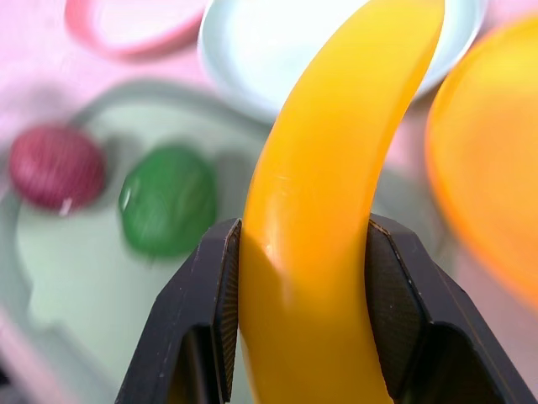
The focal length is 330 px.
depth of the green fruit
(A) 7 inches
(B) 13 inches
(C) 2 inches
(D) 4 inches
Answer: (A)
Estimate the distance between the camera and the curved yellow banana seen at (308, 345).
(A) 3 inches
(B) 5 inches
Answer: (A)
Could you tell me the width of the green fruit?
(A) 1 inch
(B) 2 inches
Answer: (B)
